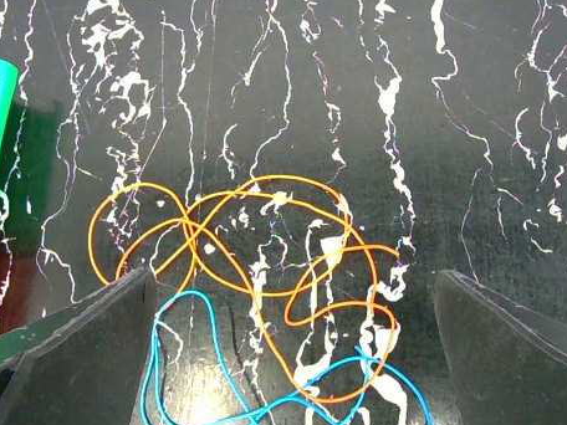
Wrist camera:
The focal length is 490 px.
How far does the spot at [473, 378] lie from the point of view of this shot (cm)?
11.5
Find the depth of the spot at [552, 237]. Use cm.
27.7
Please tell me the depth of the spot at [141, 406] as seen from the camera. Use cm.
29.8
How far away from the viewer does the spot at [404, 370] sit (cm)?
27.4
between the spot at [119, 14] and the spot at [540, 276] which is further from camera
spot at [119, 14]
Calculate the distance from the spot at [119, 14] to the spot at [264, 315]. Use cm.
26.3
